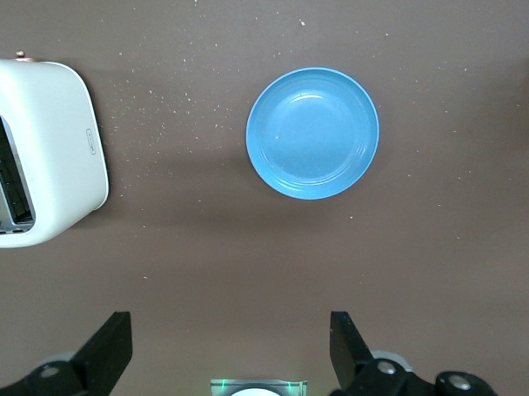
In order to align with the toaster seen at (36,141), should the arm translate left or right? left
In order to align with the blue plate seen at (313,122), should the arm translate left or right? right
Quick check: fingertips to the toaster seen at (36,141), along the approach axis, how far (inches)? about 8.9 in
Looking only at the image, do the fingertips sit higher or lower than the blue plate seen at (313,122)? lower
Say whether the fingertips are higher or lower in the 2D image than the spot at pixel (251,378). higher
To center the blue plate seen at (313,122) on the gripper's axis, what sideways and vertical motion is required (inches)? right by 4.0 in and up by 5.4 in
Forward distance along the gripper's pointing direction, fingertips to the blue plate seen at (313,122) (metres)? about 0.362 m
